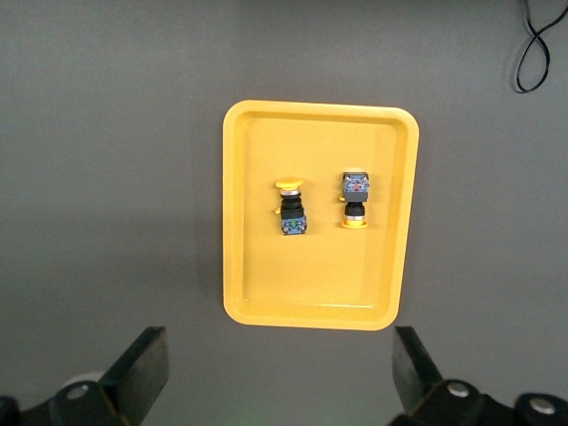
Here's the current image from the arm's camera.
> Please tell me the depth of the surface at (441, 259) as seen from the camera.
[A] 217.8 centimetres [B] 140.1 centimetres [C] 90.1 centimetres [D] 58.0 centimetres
[D] 58.0 centimetres
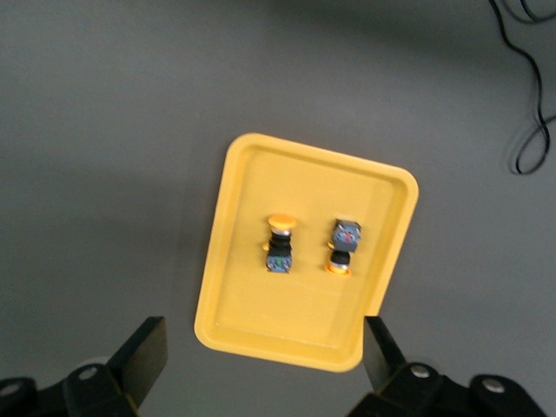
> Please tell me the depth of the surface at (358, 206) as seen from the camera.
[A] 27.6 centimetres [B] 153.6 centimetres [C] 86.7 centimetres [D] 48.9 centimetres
[D] 48.9 centimetres
